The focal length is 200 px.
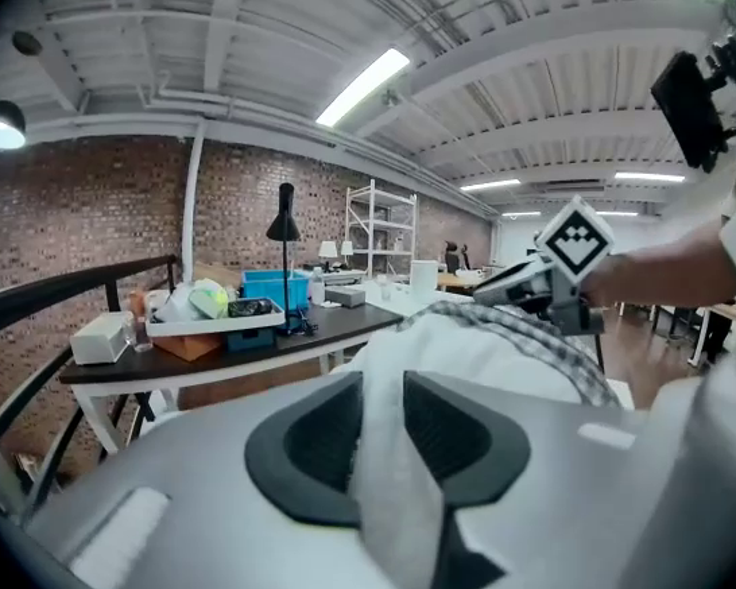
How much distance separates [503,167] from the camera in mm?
3294

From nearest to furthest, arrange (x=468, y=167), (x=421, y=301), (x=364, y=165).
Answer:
1. (x=421, y=301)
2. (x=364, y=165)
3. (x=468, y=167)

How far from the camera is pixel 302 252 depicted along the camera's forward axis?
279.5 cm

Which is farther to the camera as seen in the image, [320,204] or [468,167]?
[468,167]

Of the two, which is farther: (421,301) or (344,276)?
(344,276)

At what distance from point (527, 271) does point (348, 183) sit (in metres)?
3.328

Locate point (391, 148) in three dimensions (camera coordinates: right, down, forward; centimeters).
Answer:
(40.9, -268.7, 319.2)

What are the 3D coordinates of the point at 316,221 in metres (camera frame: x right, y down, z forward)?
(-0.770, -1.054, 2.823)

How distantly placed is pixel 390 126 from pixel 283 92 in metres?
1.587

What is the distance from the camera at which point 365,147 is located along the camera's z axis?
2561 millimetres

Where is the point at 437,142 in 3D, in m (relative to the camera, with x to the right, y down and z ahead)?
(1.171, -2.603, 2.805)

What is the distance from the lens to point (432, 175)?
3.411 m

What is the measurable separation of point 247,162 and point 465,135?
10.774 ft

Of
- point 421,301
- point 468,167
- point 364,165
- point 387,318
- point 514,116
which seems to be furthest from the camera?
point 468,167

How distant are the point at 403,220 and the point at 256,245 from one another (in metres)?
2.695

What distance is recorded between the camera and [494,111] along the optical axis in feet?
5.795

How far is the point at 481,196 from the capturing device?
4672 millimetres

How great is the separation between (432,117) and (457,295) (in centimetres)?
209.9

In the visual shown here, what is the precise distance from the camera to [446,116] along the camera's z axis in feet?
6.843

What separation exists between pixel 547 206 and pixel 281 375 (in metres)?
6.504

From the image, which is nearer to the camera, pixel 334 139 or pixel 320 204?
pixel 334 139

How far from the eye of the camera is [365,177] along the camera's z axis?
3162 millimetres

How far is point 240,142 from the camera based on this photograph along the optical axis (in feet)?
6.348
